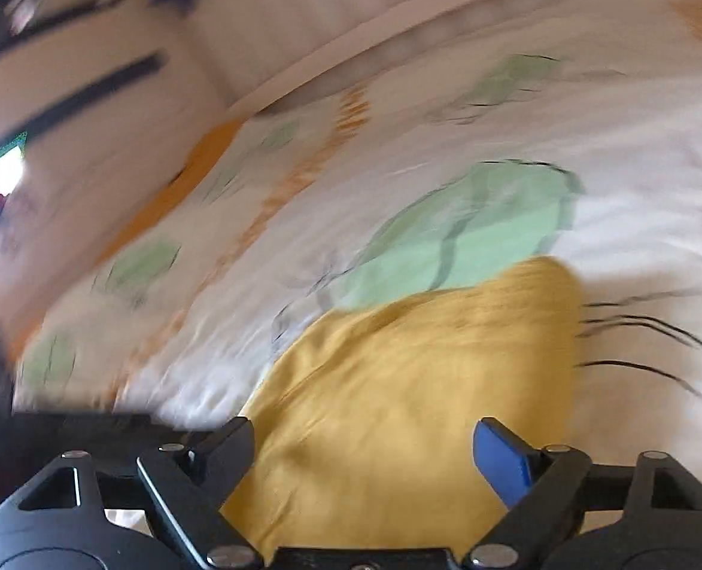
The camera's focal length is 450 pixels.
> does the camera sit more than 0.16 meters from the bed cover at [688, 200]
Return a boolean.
true
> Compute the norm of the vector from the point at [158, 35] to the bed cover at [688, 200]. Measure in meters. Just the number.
1.421
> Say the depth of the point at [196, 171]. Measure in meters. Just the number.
1.104
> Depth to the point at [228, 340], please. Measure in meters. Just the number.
0.449
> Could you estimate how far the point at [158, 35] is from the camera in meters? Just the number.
1.139
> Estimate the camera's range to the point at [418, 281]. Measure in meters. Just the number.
0.357
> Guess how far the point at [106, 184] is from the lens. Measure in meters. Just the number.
1.006
